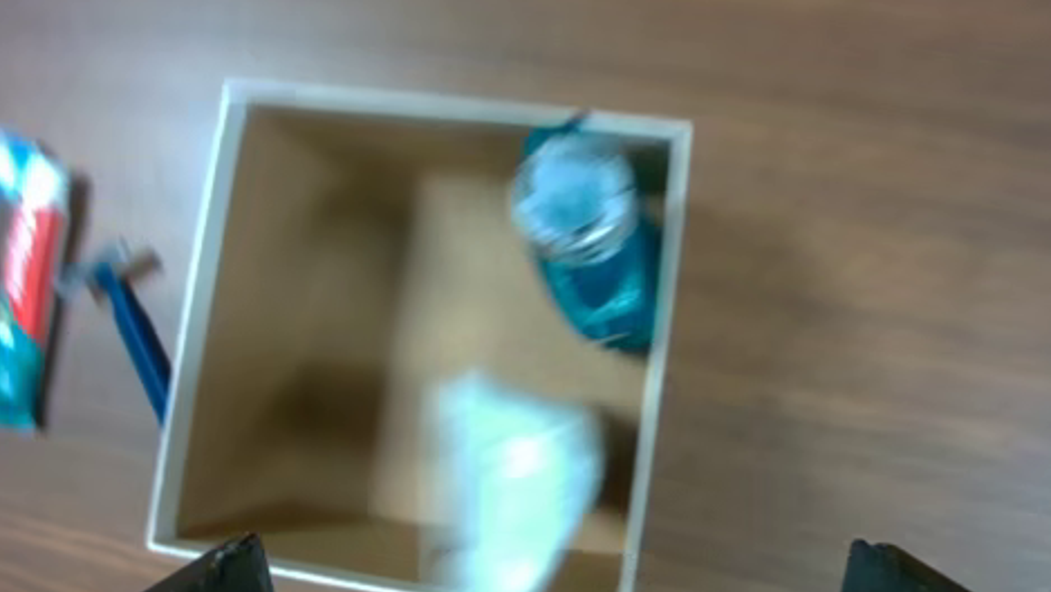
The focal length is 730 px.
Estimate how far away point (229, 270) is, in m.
0.30
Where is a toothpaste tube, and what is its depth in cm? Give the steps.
Pixel: (12, 386)
Endpoints: (9, 427), (44, 154)
Size in the image = √((44 − 9)² + (427 − 154)²) = 275 px
True size ≈ 15.2 cm
Distance from the camera = focal length × true size / size in the image = 730 × 15.2 / 275 = 40.3 cm
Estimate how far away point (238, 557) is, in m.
0.08
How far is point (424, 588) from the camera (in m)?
0.28
